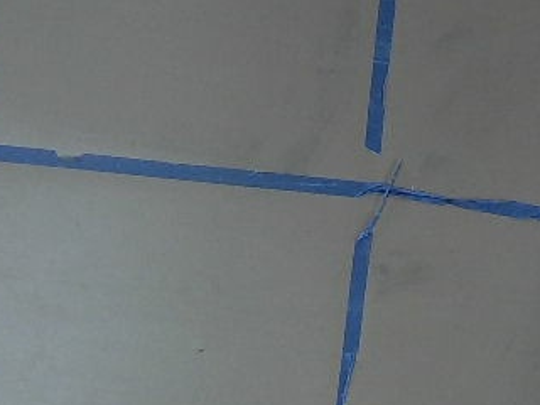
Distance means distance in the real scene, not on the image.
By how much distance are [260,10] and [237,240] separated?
13.7cm

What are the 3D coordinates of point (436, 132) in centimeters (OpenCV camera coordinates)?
(10.1, -4.2, 47.3)

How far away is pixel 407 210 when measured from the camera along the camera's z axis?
0.475 metres

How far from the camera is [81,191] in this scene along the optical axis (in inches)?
19.13

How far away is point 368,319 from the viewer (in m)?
0.478

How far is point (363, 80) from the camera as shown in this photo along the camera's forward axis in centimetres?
47.5

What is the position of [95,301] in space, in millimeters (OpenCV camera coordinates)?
(-107, 61, 487)

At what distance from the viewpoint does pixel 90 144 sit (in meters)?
0.485

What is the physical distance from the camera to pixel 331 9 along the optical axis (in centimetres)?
47.5

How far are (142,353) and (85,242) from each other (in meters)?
0.077

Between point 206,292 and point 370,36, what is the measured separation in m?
0.184

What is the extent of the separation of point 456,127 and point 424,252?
78mm

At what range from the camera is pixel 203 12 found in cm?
47.9

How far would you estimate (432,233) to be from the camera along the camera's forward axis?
475mm

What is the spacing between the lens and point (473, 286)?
1.556 ft

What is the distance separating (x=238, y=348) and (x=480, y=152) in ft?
0.625

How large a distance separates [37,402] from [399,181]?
0.262m

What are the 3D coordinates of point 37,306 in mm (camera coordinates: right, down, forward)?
(-142, 64, 489)
